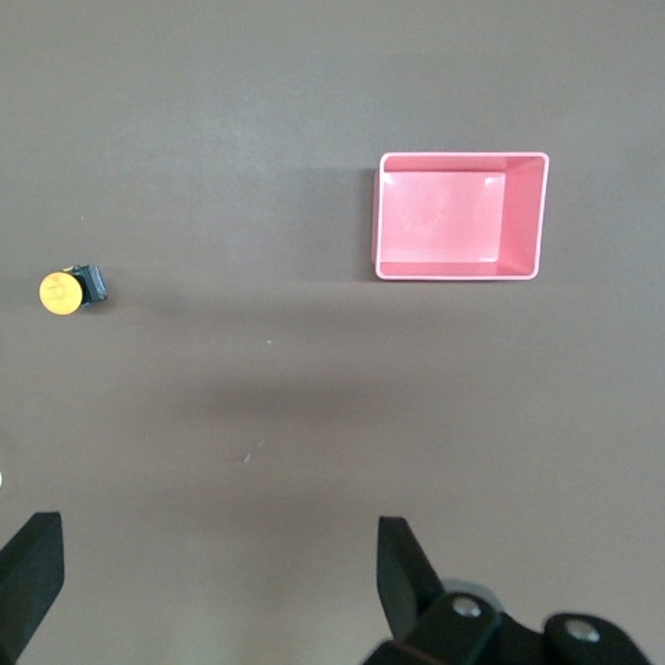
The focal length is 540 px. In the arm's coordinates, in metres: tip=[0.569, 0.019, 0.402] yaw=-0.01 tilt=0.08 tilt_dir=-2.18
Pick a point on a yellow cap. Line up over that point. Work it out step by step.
Yellow cap: pixel (58, 290)
Spot straight below the gripper: (263, 322)
Gap right in the image ≈ -0.181 m
Gap up in the image ≈ 0.043 m
Image right, in the arm's axes = (cos(yaw), sin(yaw)) = (cos(-0.01), sin(-0.01)) = (1.000, -0.010)
Image up, in the arm's axes = (-sin(yaw), cos(yaw)) = (0.010, 1.000)
Move = gap right * image right + gap up * image up = -0.181 * (1.000, -0.010) + 0.043 * (0.010, 1.000) = (-0.181, 0.045) m
Goal = tip + move = (0.569, 0.019) + (-0.181, 0.045) = (0.388, 0.064) m
Distance to move = sqrt((-0.181)^2 + 0.045^2) = 0.187 m
Lined up before moving (within 0.02 m)? 0.187 >= 0.02, so no
